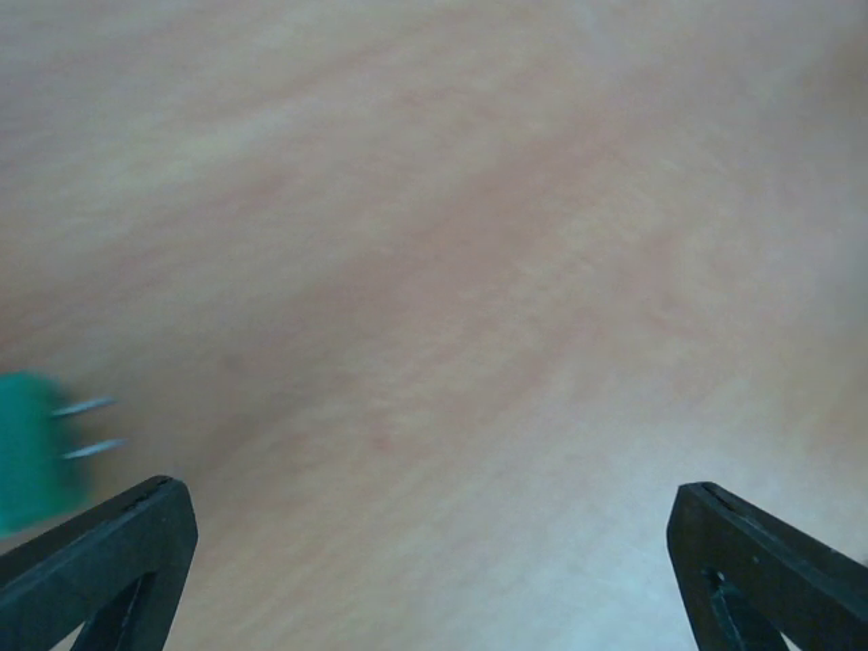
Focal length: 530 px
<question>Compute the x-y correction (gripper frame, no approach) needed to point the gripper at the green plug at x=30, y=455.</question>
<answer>Left 0.111 m, down 0.024 m.</answer>
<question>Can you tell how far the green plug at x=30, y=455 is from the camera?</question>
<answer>0.144 m.</answer>
